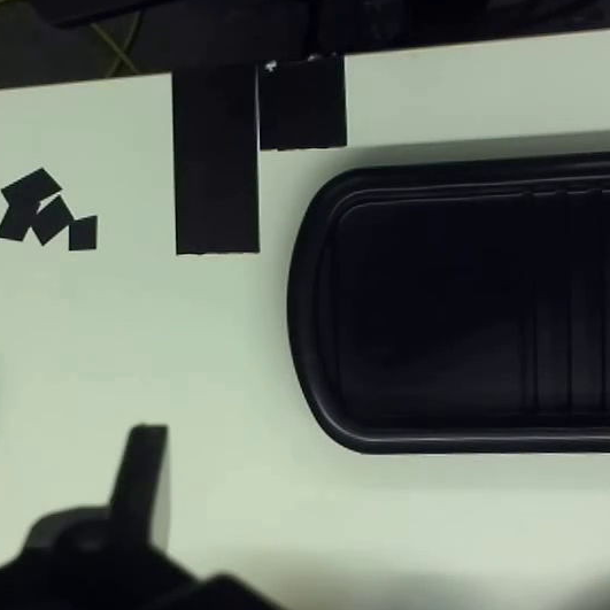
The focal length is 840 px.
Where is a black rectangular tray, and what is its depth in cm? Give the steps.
Location: (543, 302)
Endpoints: (550, 157), (551, 450)
Apparent size = √((551 − 550)² + (450 − 157)²) = 293 px
Actual size ≈ 14.9 cm
Depth = focal length × actual size / apparent size = 840 × 14.9 / 293 = 42.7 cm
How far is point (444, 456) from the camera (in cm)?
47.2
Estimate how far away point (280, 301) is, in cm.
48.0
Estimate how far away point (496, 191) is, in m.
0.447
